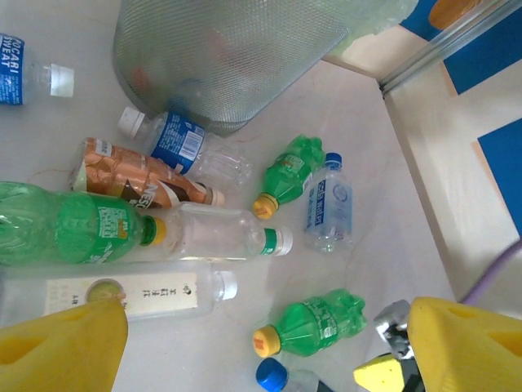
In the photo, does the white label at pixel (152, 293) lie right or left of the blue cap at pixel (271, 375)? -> Left.
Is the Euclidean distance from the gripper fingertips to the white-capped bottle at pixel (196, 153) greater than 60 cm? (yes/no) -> No.
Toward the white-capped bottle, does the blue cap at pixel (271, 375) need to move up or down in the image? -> Up.
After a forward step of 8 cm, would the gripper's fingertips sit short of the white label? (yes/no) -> Yes.
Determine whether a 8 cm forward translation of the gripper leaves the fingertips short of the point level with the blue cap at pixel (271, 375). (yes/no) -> Yes.
